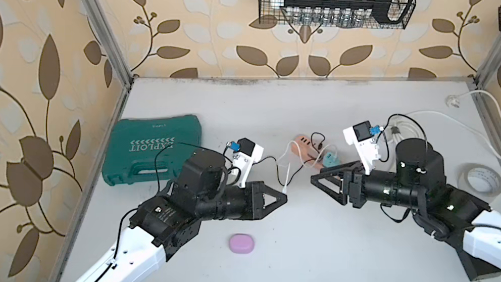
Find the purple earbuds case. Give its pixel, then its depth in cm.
(241, 244), 87.2 cm
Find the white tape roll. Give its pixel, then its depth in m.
(478, 179), 0.978 m
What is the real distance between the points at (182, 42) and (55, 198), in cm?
54.8
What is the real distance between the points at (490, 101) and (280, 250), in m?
0.831
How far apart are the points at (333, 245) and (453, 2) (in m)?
0.739
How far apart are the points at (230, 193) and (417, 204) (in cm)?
30.7
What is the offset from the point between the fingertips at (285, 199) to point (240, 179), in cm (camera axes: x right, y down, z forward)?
-8.1, -5.0, -5.8
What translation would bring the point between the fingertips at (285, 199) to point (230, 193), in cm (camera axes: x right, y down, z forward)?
-9.6, -3.0, -8.5
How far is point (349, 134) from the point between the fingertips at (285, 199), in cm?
18.2
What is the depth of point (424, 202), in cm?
58.3
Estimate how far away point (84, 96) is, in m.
1.035
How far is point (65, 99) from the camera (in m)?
0.929
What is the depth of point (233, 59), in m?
1.206
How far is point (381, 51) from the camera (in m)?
1.180
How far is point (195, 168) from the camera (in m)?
0.562
